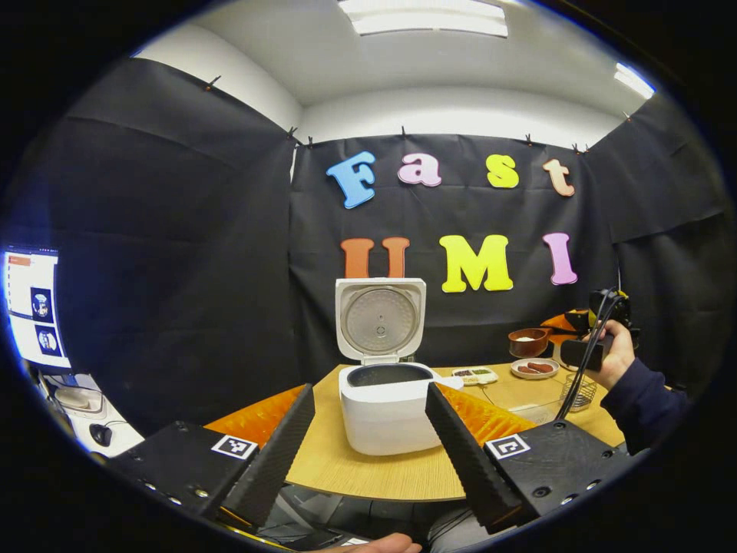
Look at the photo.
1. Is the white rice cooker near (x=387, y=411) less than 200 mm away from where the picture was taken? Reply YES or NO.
NO
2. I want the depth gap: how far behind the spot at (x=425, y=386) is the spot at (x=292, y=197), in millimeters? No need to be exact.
The gap is 760 mm.
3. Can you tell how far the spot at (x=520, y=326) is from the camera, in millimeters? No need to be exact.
About 924 mm.
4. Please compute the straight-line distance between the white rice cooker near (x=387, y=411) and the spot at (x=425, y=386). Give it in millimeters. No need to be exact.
Roughly 84 mm.
